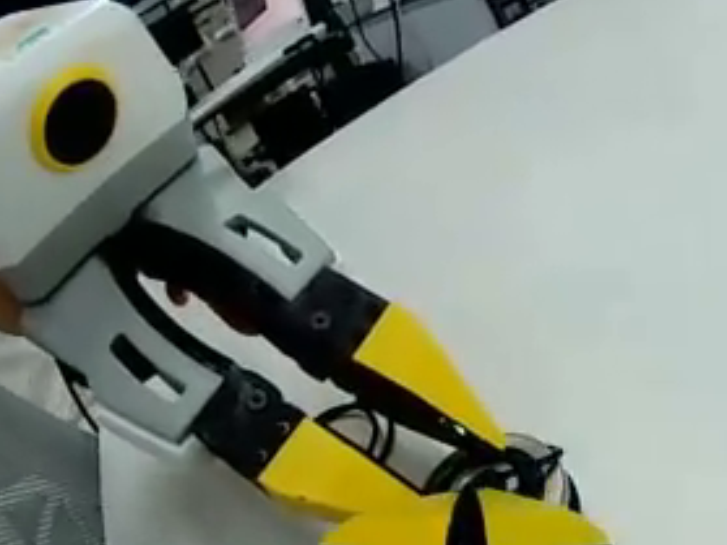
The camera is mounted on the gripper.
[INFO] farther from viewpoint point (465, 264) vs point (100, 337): point (465, 264)
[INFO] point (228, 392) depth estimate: 0.137 m
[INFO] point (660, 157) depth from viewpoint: 0.251 m
